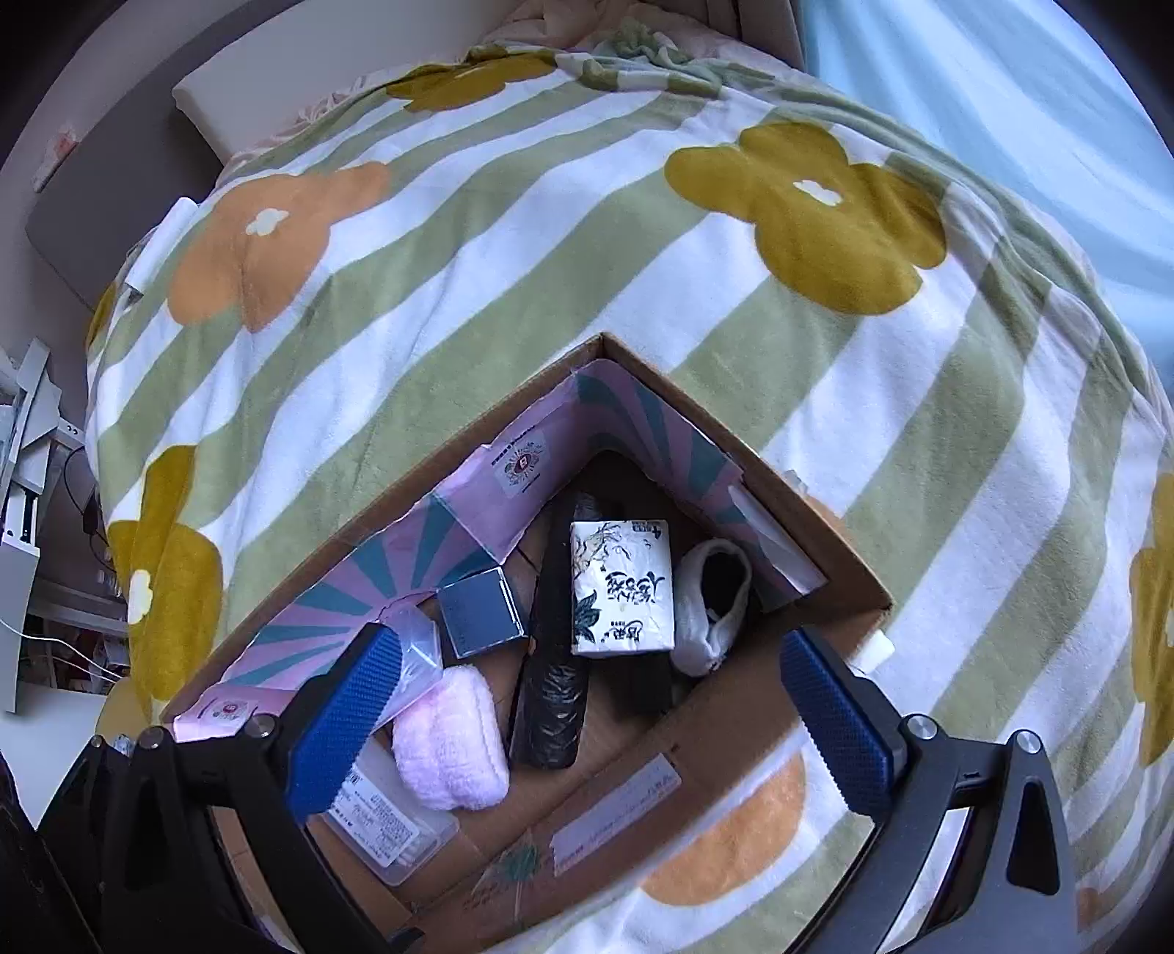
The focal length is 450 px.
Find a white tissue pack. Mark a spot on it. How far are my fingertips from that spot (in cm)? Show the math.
Where the fingertips would meet: at (591, 624), depth ≈ 12.9 cm
White tissue pack: at (622, 588), depth ≈ 20.1 cm
Ahead = object depth - fingertip depth = 20.1 - 12.9 = 7.2 cm
Right of the fingertips ≈ 1.5 cm
Down from the fingertips ≈ 0.3 cm
Distance = sqrt(ahead^2 + right^2 + down^2) = sqrt(7.2^2 + 1.5^2 + 0.3^2) = 7.4 cm
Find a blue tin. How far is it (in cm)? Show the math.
Pixel: (480, 602)
Edge pixels: (467, 577), (492, 649)
Size in the image = sqrt((492 - 467)^2 + (649 - 577)^2) = 76 px
Real size ≈ 3.9 cm
Distance from the camera = focal length * real size / size in the image = 450 * 3.9 / 76 = 23.1 cm
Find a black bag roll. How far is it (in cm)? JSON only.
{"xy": [554, 661], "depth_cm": 21.4}
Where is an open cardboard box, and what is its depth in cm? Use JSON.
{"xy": [807, 529], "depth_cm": 15.8}
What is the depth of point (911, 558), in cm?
22.3
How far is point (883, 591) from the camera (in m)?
0.140
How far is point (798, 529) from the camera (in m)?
0.161
